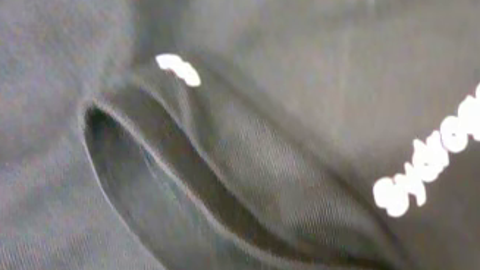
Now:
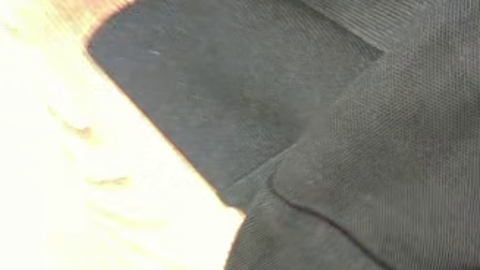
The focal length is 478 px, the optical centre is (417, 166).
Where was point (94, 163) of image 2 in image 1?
out of view
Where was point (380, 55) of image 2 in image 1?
out of view
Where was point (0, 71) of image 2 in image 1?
out of view
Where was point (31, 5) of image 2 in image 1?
out of view
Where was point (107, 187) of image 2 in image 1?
out of view
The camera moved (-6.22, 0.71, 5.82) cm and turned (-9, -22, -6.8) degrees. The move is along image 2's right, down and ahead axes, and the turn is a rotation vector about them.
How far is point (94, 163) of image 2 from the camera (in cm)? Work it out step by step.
In image 1: out of view, so can't triangulate
Estimated depth ≈ 22.7 cm
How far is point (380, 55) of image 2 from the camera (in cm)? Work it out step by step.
In image 1: out of view, so can't triangulate
Estimated depth ≈ 13.3 cm
